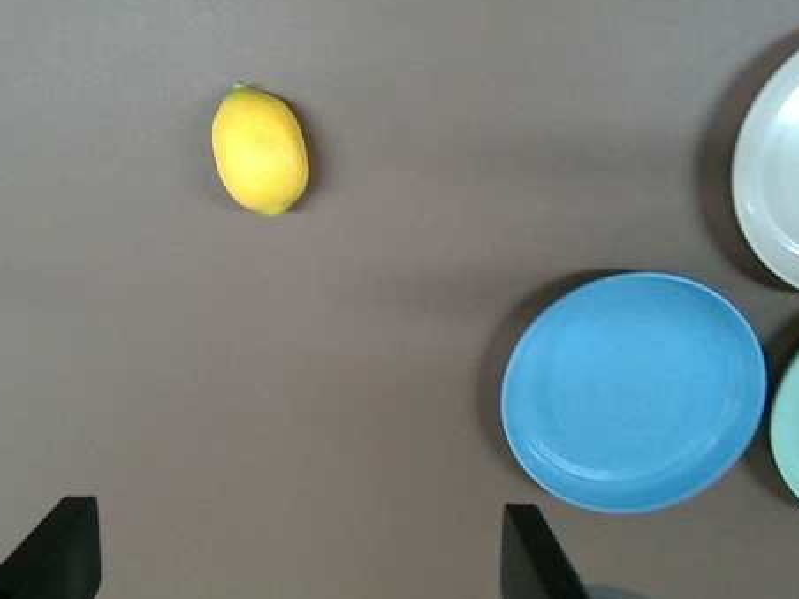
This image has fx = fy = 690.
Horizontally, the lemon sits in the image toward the left.
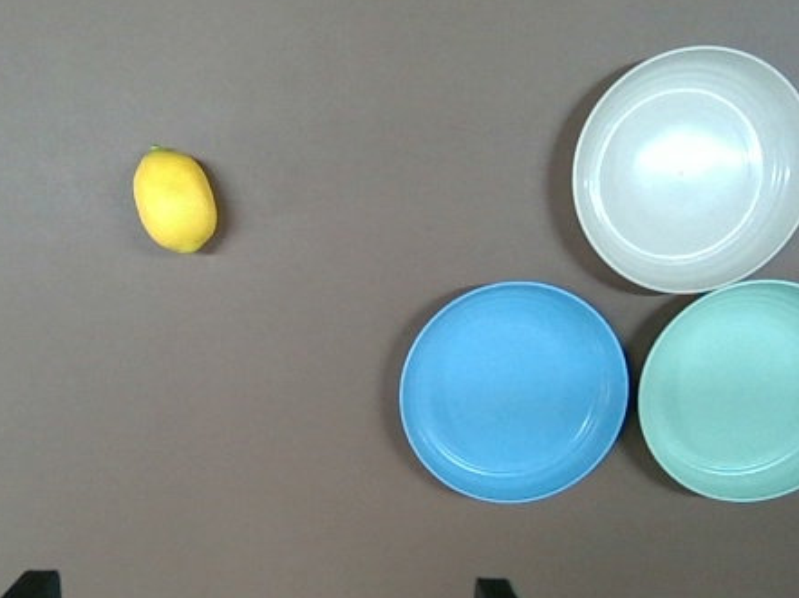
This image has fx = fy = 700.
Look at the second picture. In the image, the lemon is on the left.
